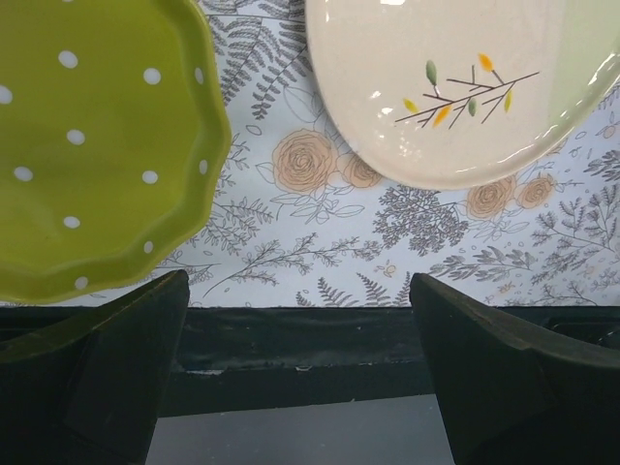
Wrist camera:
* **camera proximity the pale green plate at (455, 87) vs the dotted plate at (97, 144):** The dotted plate
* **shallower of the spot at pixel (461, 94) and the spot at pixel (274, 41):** The spot at pixel (274, 41)
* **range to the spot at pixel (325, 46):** 18.8 centimetres
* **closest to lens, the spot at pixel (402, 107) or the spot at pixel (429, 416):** The spot at pixel (402, 107)
